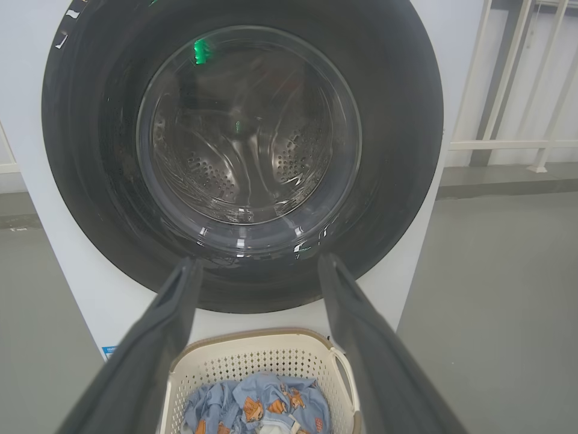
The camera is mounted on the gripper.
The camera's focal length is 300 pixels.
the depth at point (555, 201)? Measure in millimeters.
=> 1374 mm
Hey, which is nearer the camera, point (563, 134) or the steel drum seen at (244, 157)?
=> the steel drum seen at (244, 157)
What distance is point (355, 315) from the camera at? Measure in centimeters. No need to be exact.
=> 8 cm
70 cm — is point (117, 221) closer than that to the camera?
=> yes
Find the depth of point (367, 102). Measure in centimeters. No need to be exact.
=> 37 cm
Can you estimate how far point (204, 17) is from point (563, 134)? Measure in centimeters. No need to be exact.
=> 164 cm
